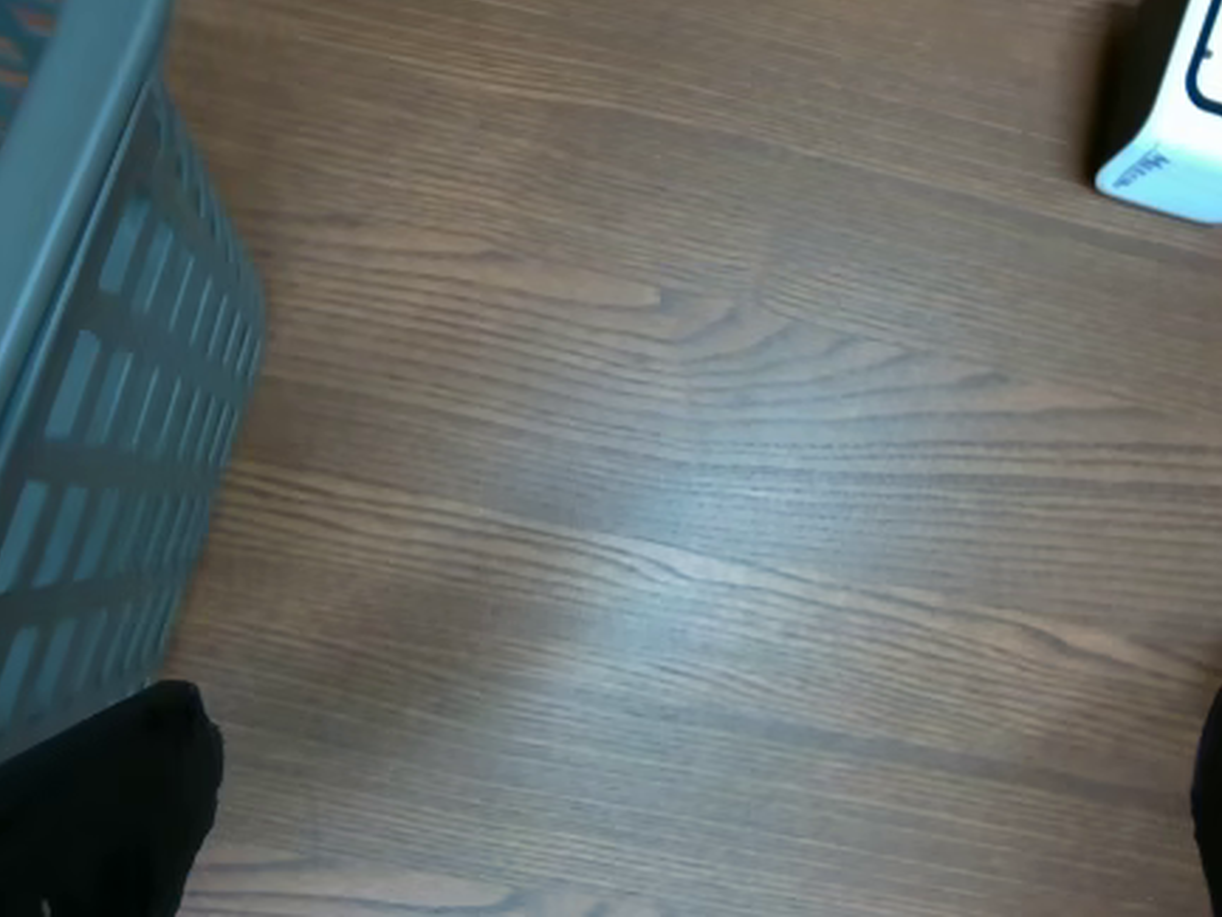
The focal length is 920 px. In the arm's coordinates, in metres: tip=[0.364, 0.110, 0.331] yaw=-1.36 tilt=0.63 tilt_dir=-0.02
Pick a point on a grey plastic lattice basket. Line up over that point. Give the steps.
Grey plastic lattice basket: at (12, 306)
Spot straight below the gripper: (540, 597)
Error right in the image ≈ -0.104 m
Error up in the image ≈ 0.062 m
Image right, in the arm's axes = (cos(yaw), sin(yaw)) = (cos(-1.36), sin(-1.36)) = (0.209, -0.978)
Image up, in the arm's axes = (-sin(yaw), cos(yaw)) = (0.978, 0.209)
Move = error right × image right + error up × image up = -0.104 × (0.209, -0.978) + 0.062 × (0.978, 0.209) = (0.039, 0.115) m
Goal = tip + move = (0.364, 0.110) + (0.039, 0.115) = (0.403, 0.225) m
Distance to move = √(0.039² + 0.115²) = 0.121 m
Already lined up (within 0.02 m)? 0.121 ≥ 0.02, so no
